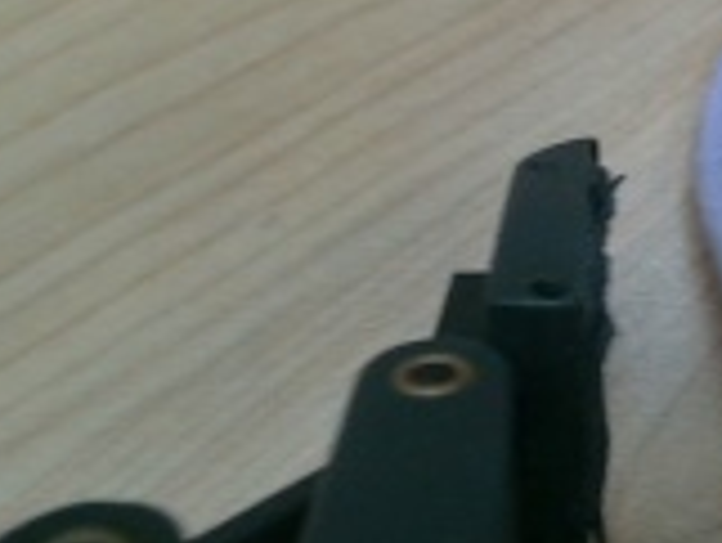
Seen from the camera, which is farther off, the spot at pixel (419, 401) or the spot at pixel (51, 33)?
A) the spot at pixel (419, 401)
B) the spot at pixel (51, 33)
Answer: B
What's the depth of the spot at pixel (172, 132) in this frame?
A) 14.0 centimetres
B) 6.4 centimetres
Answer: A
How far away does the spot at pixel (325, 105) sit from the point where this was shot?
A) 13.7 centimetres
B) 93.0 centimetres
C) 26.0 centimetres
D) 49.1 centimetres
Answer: A
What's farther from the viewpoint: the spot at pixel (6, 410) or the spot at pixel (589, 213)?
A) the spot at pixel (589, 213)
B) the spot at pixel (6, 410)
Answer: B
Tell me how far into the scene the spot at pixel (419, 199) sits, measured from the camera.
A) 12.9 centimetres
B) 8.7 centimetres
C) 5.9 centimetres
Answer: A
